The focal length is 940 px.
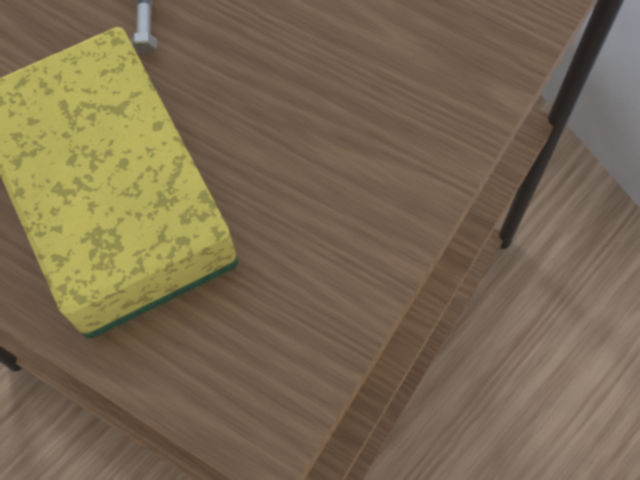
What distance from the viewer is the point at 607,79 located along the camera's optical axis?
2.420 feet

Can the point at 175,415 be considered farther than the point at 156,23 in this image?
No

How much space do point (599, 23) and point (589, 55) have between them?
1.16 inches

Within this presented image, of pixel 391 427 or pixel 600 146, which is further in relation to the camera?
pixel 600 146

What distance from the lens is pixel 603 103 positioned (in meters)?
0.762

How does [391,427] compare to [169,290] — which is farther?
[391,427]

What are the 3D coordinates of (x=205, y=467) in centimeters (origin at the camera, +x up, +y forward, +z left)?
(-12.6, 52.1, 6.3)

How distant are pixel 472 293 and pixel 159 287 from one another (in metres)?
0.481

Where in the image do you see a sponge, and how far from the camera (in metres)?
[106,185], 0.326 metres

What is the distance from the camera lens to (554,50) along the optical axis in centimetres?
38.0

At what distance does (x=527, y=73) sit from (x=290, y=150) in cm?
10.0

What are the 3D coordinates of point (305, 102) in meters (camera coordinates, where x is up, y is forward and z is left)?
(0.055, 0.374, 0.006)

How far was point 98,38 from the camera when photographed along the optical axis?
0.347 m

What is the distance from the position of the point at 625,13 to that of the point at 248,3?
0.378 metres

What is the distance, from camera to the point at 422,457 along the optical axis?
73.3 centimetres

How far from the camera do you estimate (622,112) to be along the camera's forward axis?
2.444 ft

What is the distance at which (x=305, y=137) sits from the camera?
368 mm

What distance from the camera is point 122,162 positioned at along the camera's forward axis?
0.329 metres
